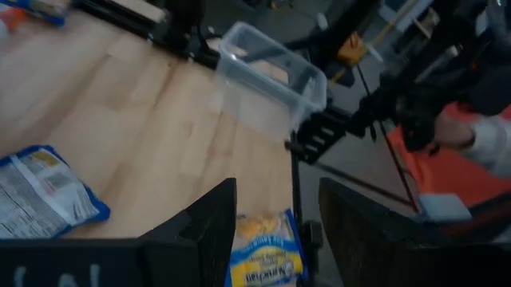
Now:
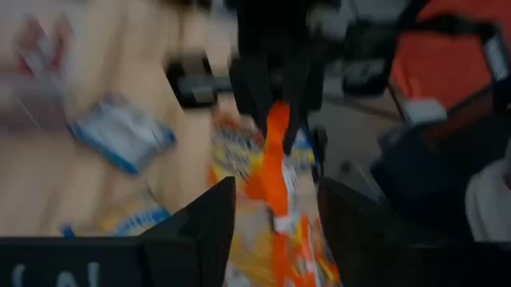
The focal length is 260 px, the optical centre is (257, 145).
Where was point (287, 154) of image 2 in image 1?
moved
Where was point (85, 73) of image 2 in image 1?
[18, 110]
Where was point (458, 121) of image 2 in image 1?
[484, 224]
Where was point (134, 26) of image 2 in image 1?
[111, 66]
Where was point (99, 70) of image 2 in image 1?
[40, 109]
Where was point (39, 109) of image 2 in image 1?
out of view
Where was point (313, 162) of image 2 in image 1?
[298, 269]
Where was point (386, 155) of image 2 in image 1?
hidden
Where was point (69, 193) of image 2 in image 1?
out of view
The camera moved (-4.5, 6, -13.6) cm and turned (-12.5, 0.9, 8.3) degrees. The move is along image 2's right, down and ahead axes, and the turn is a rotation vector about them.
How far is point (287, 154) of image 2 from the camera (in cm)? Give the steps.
Same point in image 1: it moved, so can't triangulate
Estimated depth ≈ 17.0 cm
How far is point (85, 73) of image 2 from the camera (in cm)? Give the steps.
Same point in image 1: (18, 110)
Lens distortion: small
Without the rotation = (18, 110) rotated by (12.5, -0.9, -8.3) degrees = (-6, 87)
Shift in x = -6 - 85 = -91 px
Pixels from centre = -6 - 257 = -263 px
Depth = (focal length * move right - pixels from centre * move ahead) / shift = (260 * (-4.5) - (-263) * (-13.6)) / (-91) = (-1170 - 3576.8) / (-91) = -4746.8 / (-91) = 52.2 cm
